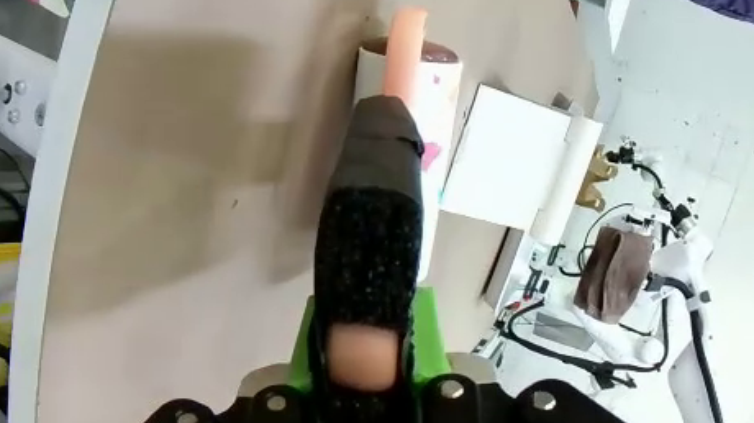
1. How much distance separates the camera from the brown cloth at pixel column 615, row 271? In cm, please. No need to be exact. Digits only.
88
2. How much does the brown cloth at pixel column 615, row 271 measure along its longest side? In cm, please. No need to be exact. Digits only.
14
